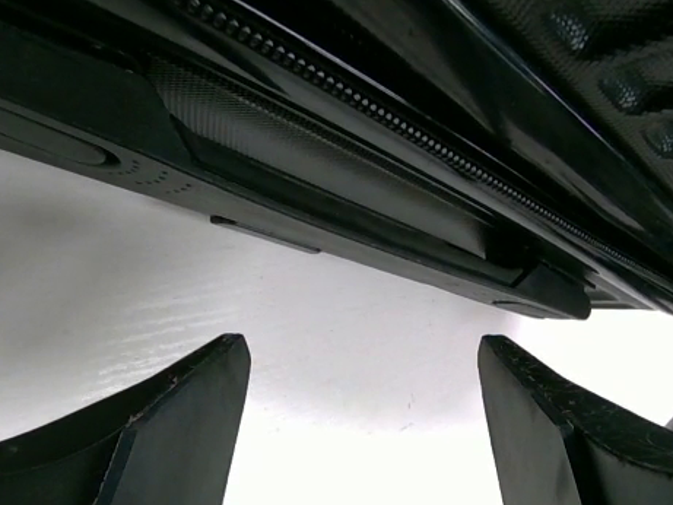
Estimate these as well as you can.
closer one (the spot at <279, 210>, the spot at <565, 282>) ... The spot at <279, 210>
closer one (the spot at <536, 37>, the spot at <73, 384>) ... The spot at <536, 37>
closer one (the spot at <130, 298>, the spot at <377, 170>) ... The spot at <377, 170>
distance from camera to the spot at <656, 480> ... 5.1 centimetres
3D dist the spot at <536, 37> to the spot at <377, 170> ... 4.3 centimetres
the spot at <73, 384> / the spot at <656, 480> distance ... 14.8 centimetres
